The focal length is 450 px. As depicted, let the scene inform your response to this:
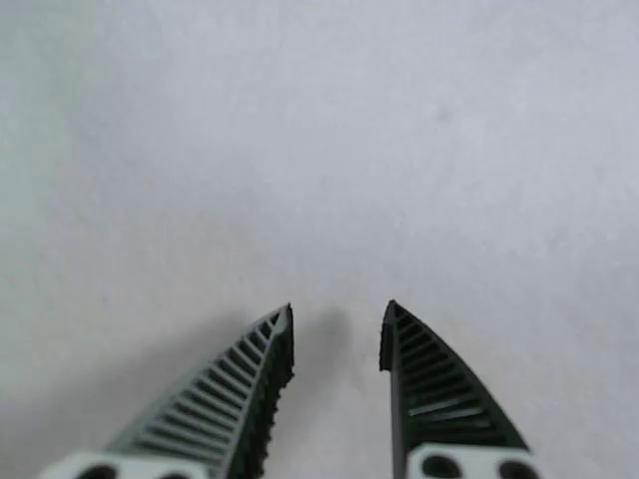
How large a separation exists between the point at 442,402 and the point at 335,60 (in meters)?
0.105

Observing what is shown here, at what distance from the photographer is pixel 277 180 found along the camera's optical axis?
0.138 m

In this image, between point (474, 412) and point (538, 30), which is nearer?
point (474, 412)

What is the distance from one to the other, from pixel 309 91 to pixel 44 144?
81mm

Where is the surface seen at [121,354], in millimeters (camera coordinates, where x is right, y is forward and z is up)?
(-58, 133, -33)

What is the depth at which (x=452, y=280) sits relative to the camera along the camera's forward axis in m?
0.139

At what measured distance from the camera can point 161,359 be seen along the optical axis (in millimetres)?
133

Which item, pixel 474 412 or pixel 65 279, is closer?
pixel 474 412

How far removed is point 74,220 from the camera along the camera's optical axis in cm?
13.4

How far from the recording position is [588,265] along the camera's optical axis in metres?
0.142

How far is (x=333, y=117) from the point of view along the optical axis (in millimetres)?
141

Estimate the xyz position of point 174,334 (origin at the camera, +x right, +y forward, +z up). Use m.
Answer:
(-0.043, 0.134, -0.028)

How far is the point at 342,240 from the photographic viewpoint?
0.138m

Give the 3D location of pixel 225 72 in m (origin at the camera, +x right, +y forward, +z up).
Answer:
(-0.029, 0.140, 0.052)

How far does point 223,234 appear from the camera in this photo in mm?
136

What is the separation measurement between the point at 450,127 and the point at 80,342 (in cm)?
12.9

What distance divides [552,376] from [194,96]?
0.458ft

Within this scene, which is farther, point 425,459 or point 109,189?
point 109,189

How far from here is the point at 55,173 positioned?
13.5 cm

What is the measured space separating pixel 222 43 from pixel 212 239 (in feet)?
0.200

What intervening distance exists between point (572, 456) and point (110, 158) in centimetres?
16.7
